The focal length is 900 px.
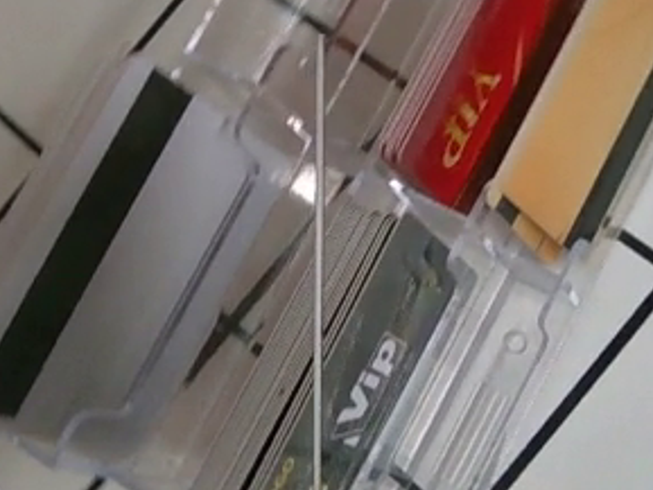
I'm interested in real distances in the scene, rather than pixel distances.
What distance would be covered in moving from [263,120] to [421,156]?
0.133 ft

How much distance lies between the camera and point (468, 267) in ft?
0.801

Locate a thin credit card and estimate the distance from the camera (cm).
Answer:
(369, 360), 22.2 cm

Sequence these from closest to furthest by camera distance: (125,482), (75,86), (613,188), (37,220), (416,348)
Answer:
(37,220), (125,482), (416,348), (613,188), (75,86)

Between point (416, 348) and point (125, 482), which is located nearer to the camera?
point (125, 482)

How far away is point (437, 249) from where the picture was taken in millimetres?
227

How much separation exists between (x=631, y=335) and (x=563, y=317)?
0.020 metres

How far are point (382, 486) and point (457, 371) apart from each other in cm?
4.2

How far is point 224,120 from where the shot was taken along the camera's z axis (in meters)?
0.212

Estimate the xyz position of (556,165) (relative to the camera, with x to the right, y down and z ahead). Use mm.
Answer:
(63, -22, 244)

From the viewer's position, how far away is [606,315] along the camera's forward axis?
269mm

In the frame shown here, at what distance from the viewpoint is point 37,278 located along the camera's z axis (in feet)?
0.641

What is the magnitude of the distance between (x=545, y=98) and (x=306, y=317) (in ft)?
0.283

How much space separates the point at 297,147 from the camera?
226 millimetres

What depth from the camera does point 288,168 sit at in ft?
0.732

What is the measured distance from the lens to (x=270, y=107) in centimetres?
22.1

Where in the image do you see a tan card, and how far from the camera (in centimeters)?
(597, 77), 24.4 centimeters

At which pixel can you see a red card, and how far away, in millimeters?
(502, 55), 236 millimeters

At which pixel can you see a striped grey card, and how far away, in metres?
(118, 249), 0.204 metres

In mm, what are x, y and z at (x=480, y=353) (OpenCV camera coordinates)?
(47, 33, 273)
